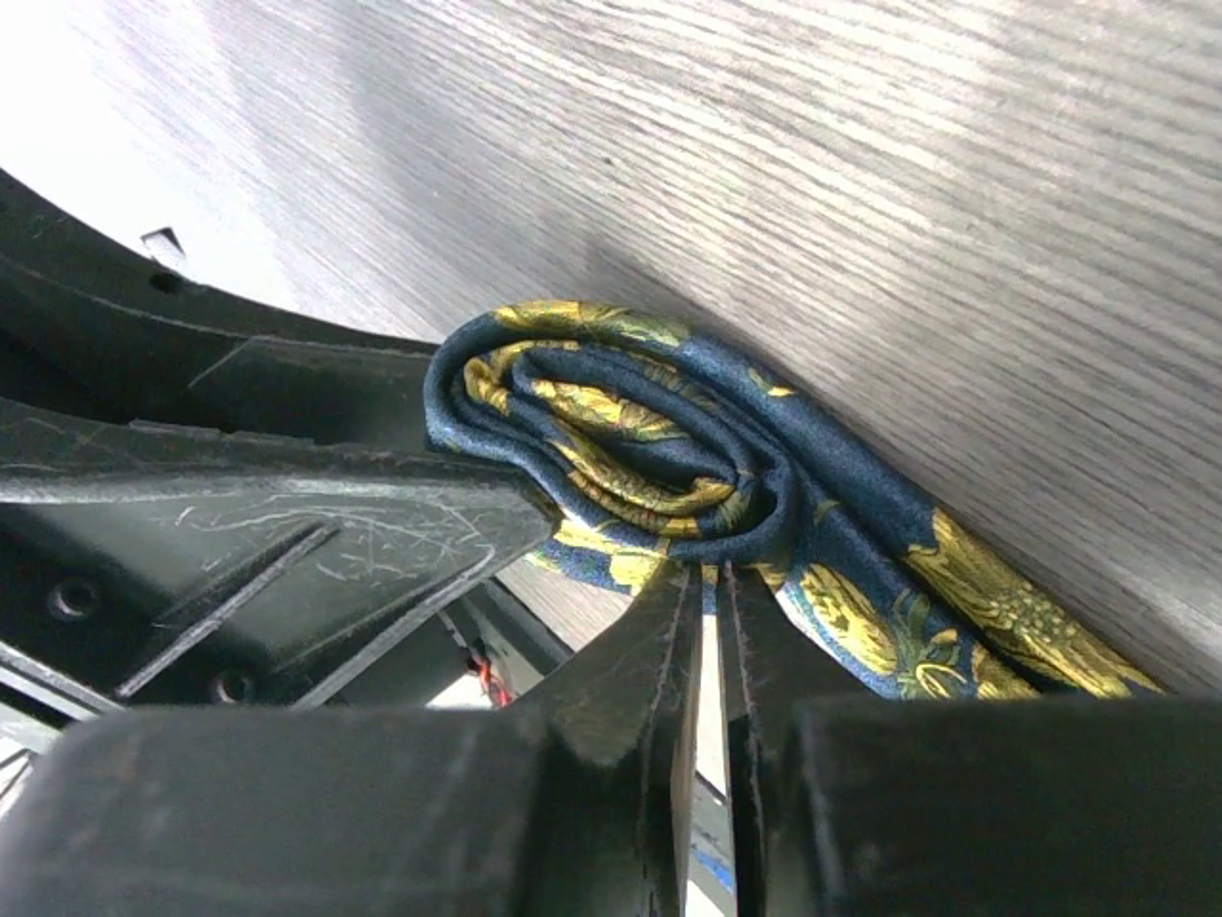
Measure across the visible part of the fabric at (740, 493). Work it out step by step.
Real span ≈ 11.2 cm
Endpoints: (428, 375), (1076, 621)
Span in pixels = √((1076 - 428)² + (621 - 375)²) = 693 px
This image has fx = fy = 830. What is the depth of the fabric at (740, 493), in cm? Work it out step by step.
Distance = focal length · real span / span in pixels = 830 · 11.2 / 693 = 13.4 cm
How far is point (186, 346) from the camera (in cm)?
15.2
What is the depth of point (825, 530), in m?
0.127
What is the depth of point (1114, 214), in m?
0.081
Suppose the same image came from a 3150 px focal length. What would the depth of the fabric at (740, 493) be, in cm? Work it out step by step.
Distance = focal length · real span / span in pixels = 3150 · 11.2 / 693 = 50.9 cm
